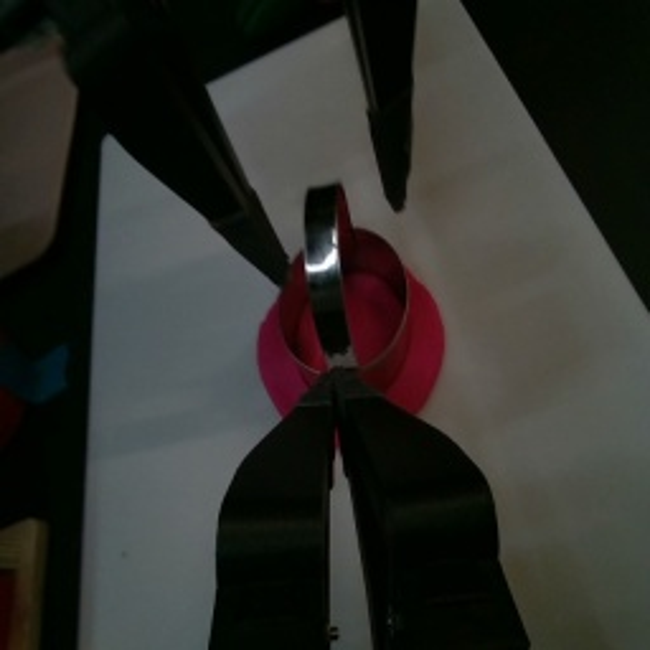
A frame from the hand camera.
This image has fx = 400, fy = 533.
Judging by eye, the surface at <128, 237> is 25.9 centimeters from the camera.
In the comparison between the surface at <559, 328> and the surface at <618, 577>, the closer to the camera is the surface at <618, 577>.
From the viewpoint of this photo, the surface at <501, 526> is 15.3 centimeters away.
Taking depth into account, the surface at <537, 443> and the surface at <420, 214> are 10.3 centimeters apart.
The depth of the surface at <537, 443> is 16.1 centimeters.
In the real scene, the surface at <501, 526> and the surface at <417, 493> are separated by 10.1 centimeters, point to point.
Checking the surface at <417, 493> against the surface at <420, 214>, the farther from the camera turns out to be the surface at <420, 214>.
